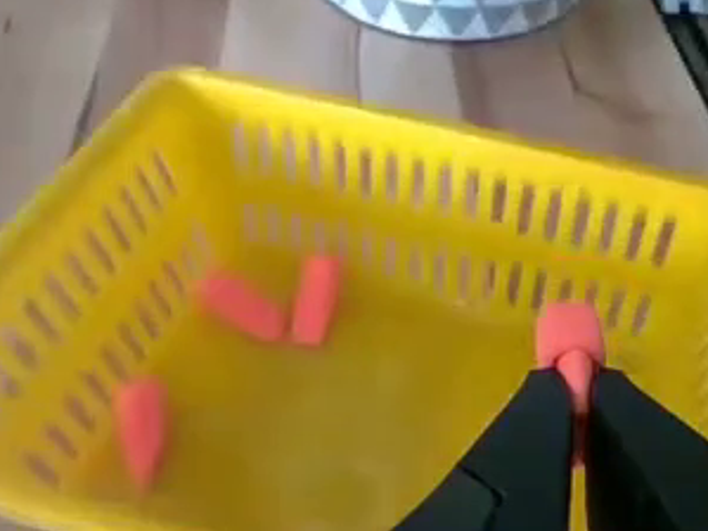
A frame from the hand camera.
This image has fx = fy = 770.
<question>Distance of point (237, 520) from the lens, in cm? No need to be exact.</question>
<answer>It's roughly 18 cm from the lens.</answer>
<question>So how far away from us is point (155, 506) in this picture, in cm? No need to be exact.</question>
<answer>The depth is 19 cm.</answer>
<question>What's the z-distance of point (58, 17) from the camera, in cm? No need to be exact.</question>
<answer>Approximately 33 cm.</answer>
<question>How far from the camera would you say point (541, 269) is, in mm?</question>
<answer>Looks like 198 mm.</answer>
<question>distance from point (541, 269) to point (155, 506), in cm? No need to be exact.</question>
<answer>Somewhere around 11 cm.</answer>
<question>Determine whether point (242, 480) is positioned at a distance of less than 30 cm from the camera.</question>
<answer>Yes.</answer>
